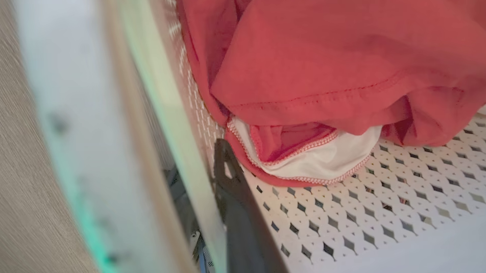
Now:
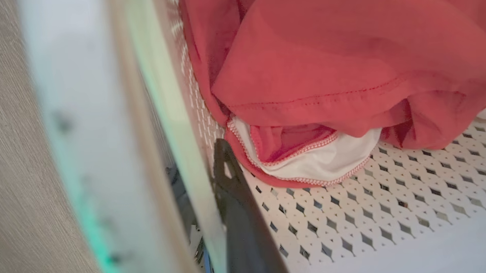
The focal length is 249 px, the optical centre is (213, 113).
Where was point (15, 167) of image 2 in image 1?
[4, 171]
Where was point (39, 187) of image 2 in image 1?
[31, 191]
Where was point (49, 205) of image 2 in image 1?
[42, 209]
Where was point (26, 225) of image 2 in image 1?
[19, 229]
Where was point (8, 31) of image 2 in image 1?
out of view
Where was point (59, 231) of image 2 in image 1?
[54, 234]
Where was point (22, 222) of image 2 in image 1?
[15, 227]
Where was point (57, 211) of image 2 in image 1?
[51, 214]
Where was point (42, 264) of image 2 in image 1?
[38, 266]
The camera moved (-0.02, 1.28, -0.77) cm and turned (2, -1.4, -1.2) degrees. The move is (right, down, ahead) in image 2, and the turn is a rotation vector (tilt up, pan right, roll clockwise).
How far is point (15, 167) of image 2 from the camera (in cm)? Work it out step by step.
Match in image 1: (4, 171)
Lens distortion: too large to triangulate
Depth by eye ≈ 41.2 cm
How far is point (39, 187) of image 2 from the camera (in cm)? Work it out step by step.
Match in image 1: (31, 191)
Lens distortion: small
With the camera's turn undone = (31, 191) rotated by (-2, 1.4, 1.2) degrees = (37, 195)
Disparity in y = 195 - 187 = 8 px, too small to triangulate
Depth by eye ≈ 43.0 cm
